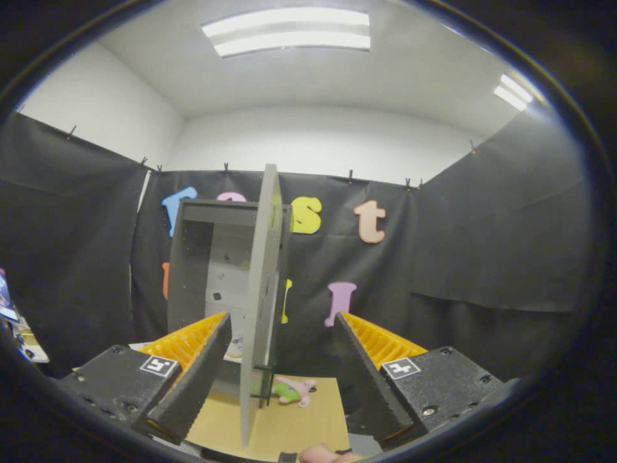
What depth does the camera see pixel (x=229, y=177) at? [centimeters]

123.1cm

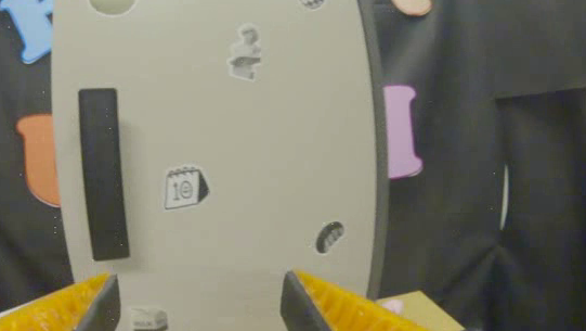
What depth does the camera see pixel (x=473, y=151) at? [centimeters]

107.0cm

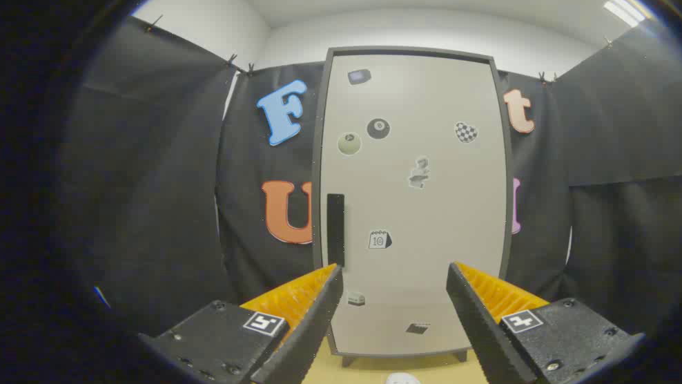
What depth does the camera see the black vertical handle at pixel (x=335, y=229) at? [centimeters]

38.6cm

